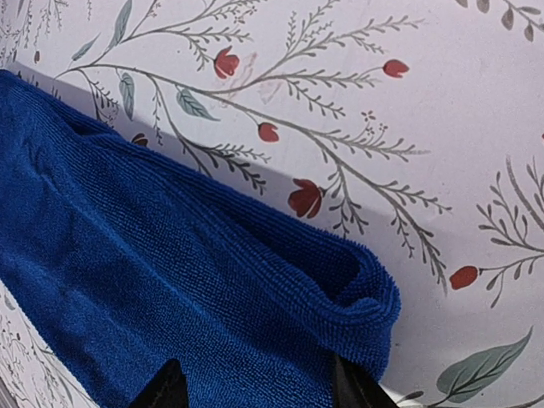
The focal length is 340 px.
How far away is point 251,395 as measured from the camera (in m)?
0.110

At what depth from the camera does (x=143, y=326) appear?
13.2 cm

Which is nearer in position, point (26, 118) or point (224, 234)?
point (224, 234)

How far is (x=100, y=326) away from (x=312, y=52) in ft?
0.510

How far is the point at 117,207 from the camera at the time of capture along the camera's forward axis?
0.124 m

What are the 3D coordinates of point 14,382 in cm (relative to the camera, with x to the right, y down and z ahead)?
(-29.6, 21.1, 27.9)

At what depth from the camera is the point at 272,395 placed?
10.6 cm

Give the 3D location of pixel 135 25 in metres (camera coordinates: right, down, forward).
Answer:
(-0.063, -0.083, 0.135)

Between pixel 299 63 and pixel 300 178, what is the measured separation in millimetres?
36

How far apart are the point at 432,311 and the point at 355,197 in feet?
0.133

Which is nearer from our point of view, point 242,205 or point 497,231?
point 497,231

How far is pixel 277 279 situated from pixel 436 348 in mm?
53

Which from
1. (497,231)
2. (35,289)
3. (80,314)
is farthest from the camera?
(35,289)

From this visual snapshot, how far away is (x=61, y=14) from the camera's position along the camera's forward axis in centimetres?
16.9

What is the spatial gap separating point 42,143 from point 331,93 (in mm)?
153

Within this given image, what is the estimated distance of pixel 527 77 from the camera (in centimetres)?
7.0

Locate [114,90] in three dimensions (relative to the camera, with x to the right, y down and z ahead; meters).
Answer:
(-0.074, -0.054, 0.143)

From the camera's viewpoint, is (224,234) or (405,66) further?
(224,234)

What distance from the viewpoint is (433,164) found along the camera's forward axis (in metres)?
0.085

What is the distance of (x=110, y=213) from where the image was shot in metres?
0.125

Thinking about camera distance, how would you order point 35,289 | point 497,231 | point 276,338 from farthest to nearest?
1. point 35,289
2. point 276,338
3. point 497,231

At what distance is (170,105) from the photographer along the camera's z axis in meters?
0.126

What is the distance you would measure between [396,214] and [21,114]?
215mm
